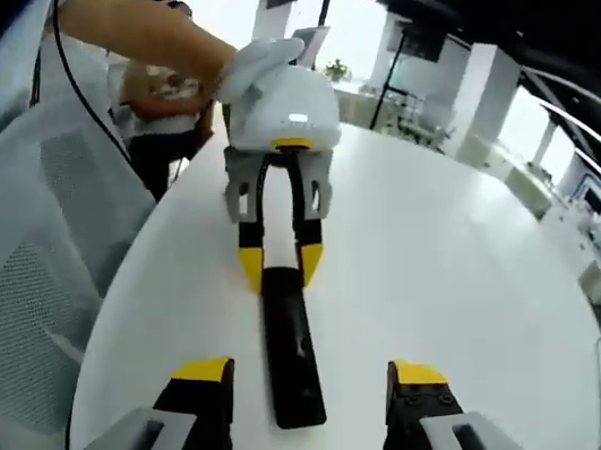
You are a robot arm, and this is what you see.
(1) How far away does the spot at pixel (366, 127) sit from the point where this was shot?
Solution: 198.5 cm.
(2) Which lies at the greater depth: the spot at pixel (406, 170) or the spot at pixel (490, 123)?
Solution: The spot at pixel (490, 123).
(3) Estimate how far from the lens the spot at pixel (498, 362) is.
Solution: 18.2 cm.
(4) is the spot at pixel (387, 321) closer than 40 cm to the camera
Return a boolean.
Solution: True
